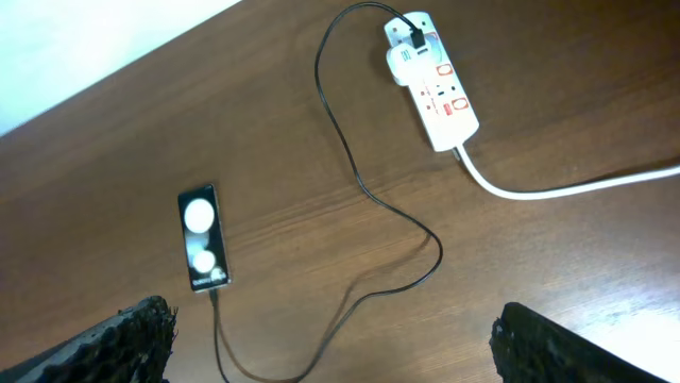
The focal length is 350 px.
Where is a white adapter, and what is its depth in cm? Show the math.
Position in the image: (421, 67)
Edge pixels: (410, 90), (453, 70)
Size in pixels = sqrt((453 - 410)**2 + (90 - 70)**2) = 47 px
Actual size ~ 6.5 cm
Distance from the camera = focal length * actual size / size in pixels = 350 * 6.5 / 47 = 48.4 cm
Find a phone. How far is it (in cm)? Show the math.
Position in the image: (197, 201)
Edge pixels: (194, 190), (212, 288)
Size in pixels = sqrt((212 - 194)**2 + (288 - 190)**2) = 100 px
Actual size ~ 16.3 cm
Distance from the camera = focal length * actual size / size in pixels = 350 * 16.3 / 100 = 57.0 cm
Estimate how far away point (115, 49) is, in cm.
61.9
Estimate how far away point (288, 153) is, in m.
0.547
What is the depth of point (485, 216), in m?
0.457
